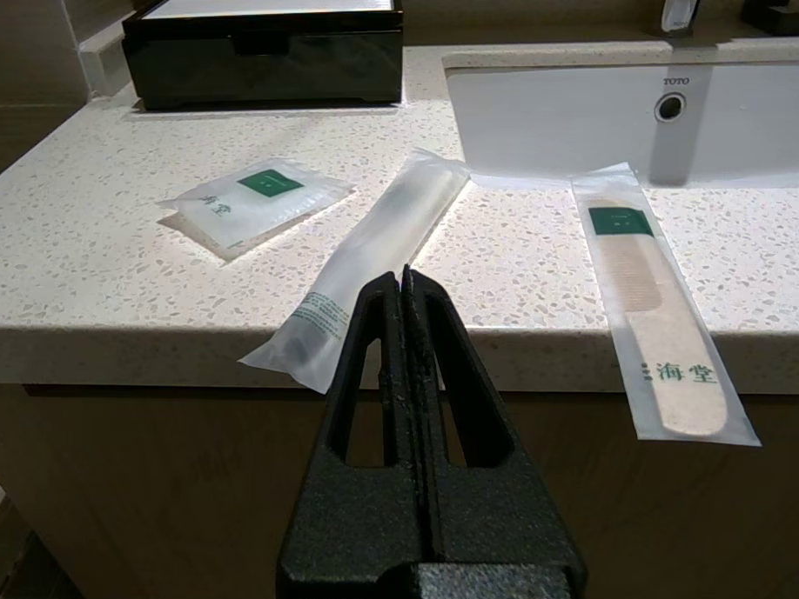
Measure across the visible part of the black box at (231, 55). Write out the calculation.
Actual size ~ 21.2 cm
Opposite edges: (126, 56), (401, 54)
Apparent size = sqrt((401 - 126)**2 + (56 - 54)**2) = 275 px
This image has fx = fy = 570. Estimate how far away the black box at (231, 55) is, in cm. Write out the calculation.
Depth = focal length * actual size / apparent size = 570 * 21.2 / 275 = 43.9 cm
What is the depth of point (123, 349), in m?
0.261
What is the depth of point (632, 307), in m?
0.247
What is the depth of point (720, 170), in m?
0.622
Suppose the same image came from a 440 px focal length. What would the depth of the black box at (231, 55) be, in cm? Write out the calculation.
Depth = focal length * actual size / apparent size = 440 * 21.2 / 275 = 33.9 cm
